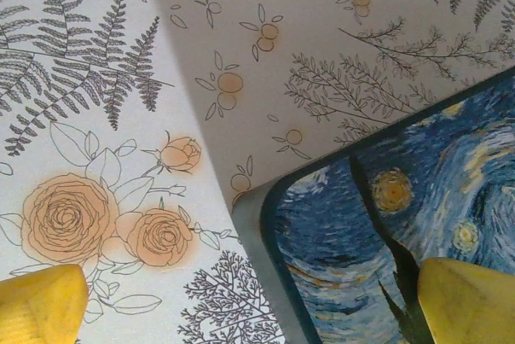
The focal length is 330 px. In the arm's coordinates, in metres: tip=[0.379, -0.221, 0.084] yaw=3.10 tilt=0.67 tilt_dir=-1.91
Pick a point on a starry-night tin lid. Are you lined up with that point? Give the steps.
Starry-night tin lid: at (440, 168)
Spot straight below the gripper: (219, 254)
Error right in the picture ≈ 0.056 m
Error up in the picture ≈ 0.030 m
Picture right, in the arm's axes = (cos(yaw), sin(yaw)) = (cos(3.10), sin(3.10)) = (-0.999, 0.042)
Picture up, in the arm's axes = (-sin(yaw), cos(yaw)) = (-0.042, -0.999)
Move = error right · picture right + error up · picture up = 0.056 · (-0.999, 0.042) + 0.030 · (-0.042, -0.999) = (-0.057, -0.028) m
Goal = tip + move = (0.379, -0.221) + (-0.057, -0.028) = (0.322, -0.249) m
Distance to move = √((-0.057)² + (-0.028)²) = 0.064 m
Lined up (within 0.02 m)? 0.064 ≥ 0.02, so no
